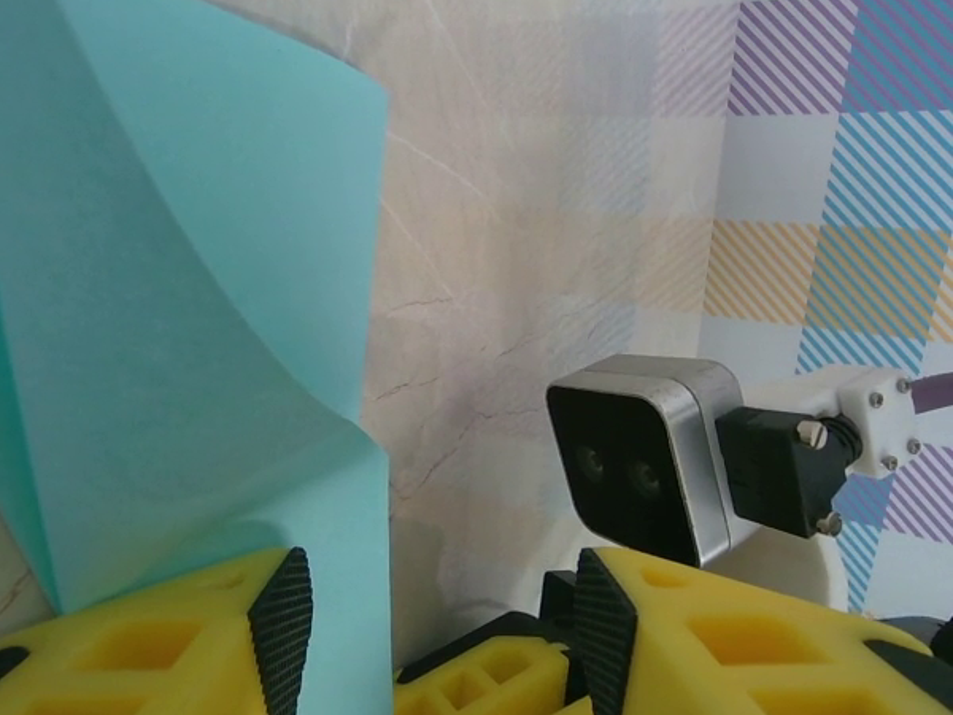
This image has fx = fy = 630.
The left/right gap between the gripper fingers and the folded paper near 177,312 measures 1.3 inches to the left.
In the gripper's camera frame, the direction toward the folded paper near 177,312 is up.
